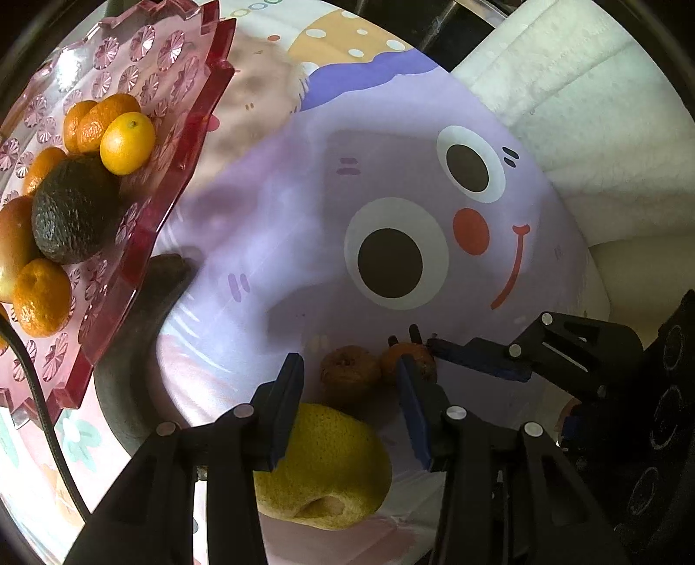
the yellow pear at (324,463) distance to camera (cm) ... 9
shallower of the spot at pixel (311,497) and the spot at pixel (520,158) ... spot at pixel (311,497)
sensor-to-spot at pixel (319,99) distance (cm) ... 14
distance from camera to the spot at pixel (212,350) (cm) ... 13
